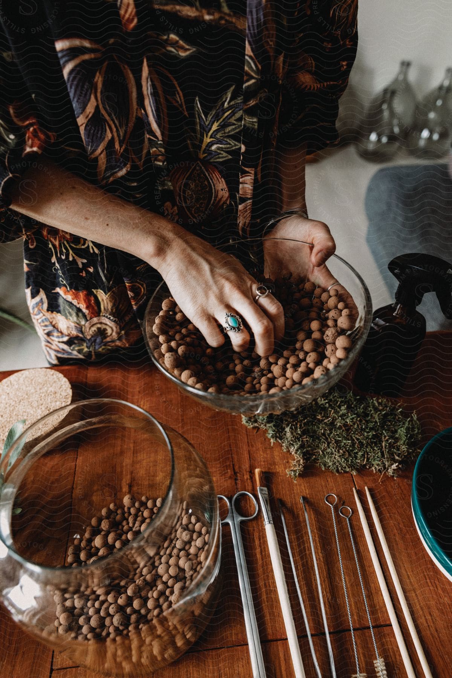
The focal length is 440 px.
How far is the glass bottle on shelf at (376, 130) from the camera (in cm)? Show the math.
Edge pixels: (393, 89), (372, 162)
Actual size ≈ 13.9 cm
Size in pixels = sqrt((393 - 372)^2 + (162 - 89)^2) = 76 px
Distance = focal length * actual size / size in pixels = 440 * 13.9 / 76 = 80.5 cm
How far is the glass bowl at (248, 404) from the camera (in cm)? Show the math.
Edge pixels: (143, 321), (371, 321)
Actual size ≈ 20.3 cm
Size in pixels = 371 - 143 = 228 px
Distance = focal length * actual size / size in pixels = 440 * 20.3 / 228 = 39.2 cm
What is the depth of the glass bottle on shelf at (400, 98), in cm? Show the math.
Edge pixels: (400, 63), (410, 128)
Actual size ≈ 11.1 cm
Size in pixels = sqrt((410 - 400)^2 + (128 - 63)^2) = 66 px
Distance = focal length * actual size / size in pixels = 440 * 11.1 / 66 = 74.0 cm
